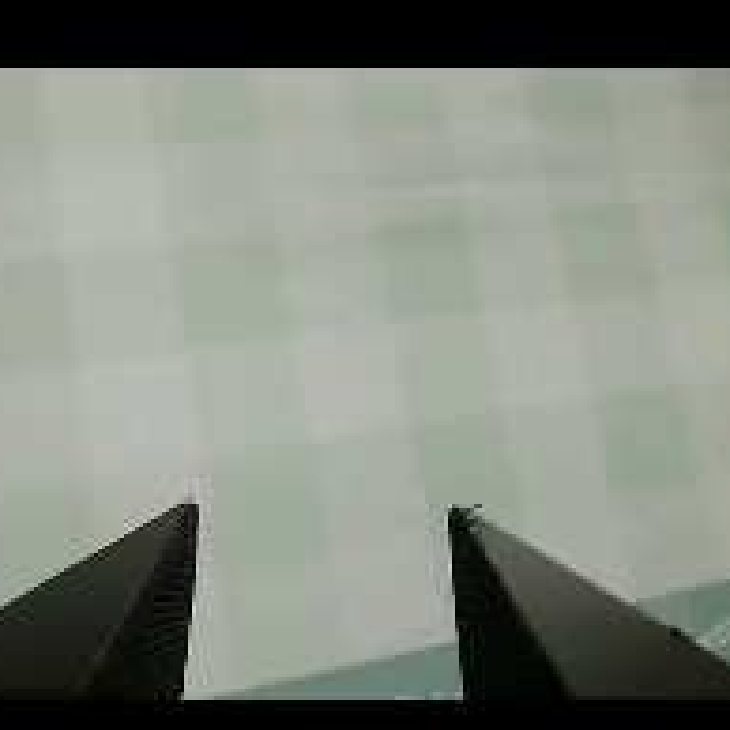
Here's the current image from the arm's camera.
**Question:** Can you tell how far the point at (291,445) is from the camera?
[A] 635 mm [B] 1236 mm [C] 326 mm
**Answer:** C

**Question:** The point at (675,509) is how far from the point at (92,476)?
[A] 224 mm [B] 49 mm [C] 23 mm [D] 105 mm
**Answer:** A

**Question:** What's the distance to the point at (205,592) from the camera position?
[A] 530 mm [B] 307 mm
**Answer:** B

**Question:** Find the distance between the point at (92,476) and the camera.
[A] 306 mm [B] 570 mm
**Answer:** A

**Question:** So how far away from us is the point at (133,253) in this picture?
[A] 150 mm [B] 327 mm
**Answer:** B

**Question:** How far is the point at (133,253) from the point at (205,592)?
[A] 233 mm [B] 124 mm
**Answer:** B

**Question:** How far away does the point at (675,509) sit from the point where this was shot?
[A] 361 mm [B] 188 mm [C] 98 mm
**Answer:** A

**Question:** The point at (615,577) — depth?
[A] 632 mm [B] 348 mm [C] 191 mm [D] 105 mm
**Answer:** B

